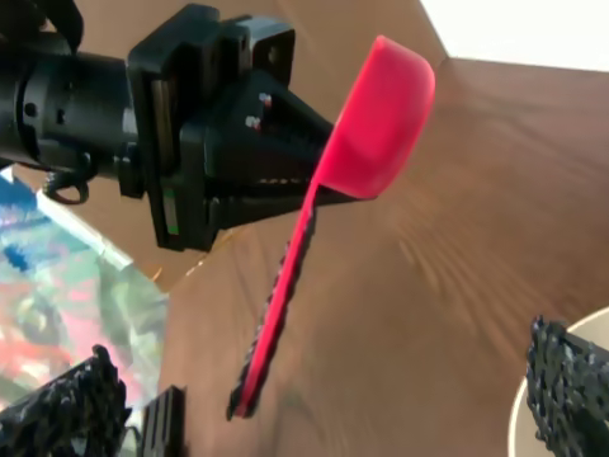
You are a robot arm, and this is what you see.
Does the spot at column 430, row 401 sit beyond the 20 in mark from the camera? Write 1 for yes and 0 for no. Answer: 0
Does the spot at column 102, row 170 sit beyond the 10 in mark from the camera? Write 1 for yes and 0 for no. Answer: 0
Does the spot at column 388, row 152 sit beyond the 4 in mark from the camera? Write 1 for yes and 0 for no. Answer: 1
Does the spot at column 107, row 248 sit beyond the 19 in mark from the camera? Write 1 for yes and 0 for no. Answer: 1
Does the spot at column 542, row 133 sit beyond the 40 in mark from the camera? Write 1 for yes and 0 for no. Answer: 0
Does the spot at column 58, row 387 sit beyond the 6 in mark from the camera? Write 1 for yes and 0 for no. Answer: 0
